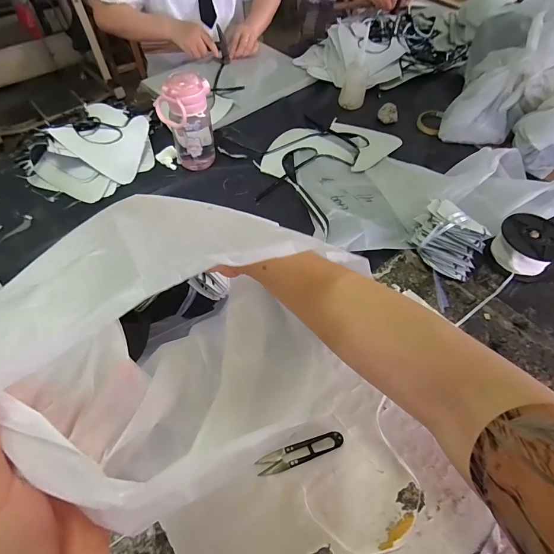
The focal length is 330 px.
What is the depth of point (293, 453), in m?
0.379
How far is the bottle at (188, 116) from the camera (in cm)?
64.9
